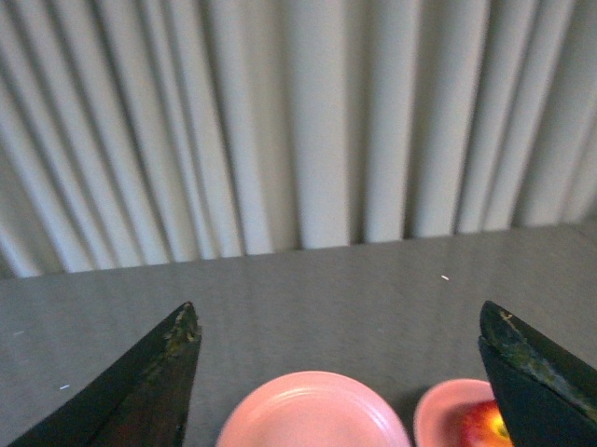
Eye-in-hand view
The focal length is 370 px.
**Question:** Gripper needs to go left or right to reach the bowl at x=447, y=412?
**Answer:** right

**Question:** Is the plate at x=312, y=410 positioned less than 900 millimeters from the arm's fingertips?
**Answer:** Yes

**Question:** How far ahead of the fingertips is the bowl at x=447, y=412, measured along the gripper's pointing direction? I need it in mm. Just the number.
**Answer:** 167

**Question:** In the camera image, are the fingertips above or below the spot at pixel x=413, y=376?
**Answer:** Above

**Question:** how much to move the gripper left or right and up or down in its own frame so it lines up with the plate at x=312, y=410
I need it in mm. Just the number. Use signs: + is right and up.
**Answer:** 9, -330

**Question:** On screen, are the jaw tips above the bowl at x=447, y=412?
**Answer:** Yes

